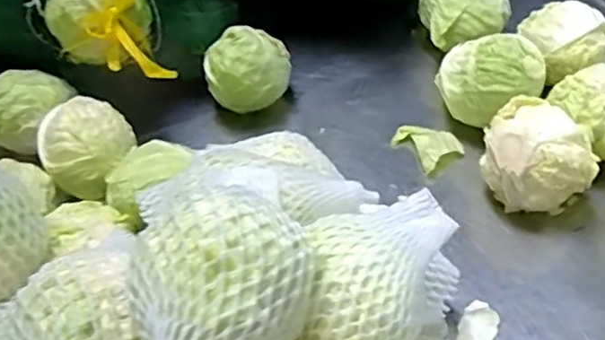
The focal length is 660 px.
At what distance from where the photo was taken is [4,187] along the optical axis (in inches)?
22.00

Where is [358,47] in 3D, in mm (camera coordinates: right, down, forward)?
(85, -185, 1006)

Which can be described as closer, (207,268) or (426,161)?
(207,268)

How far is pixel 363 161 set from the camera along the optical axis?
828 millimetres

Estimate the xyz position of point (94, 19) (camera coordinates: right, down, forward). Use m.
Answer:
(-0.232, -0.168, 0.749)

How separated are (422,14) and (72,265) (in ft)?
2.00

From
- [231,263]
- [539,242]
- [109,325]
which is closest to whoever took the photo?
[231,263]

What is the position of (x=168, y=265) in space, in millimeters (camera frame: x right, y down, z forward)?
(-88, 63, 439)

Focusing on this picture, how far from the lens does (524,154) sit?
0.68 meters

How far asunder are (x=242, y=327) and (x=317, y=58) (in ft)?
2.01

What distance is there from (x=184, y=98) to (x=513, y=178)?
433 mm

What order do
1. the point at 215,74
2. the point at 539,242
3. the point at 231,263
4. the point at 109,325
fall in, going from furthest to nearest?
the point at 215,74, the point at 539,242, the point at 109,325, the point at 231,263

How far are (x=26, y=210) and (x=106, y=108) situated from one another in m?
0.22

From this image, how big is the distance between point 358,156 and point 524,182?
0.22m

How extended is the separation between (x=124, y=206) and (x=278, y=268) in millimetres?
311

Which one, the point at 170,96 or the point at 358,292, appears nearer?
the point at 358,292

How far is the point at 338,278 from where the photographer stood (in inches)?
19.18

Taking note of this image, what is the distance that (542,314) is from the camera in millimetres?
659

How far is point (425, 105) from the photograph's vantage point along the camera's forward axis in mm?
915

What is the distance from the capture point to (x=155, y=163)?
70.1 centimetres

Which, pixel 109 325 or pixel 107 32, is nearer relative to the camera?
pixel 109 325

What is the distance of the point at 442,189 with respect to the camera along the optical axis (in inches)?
31.45

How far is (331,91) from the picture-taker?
907mm
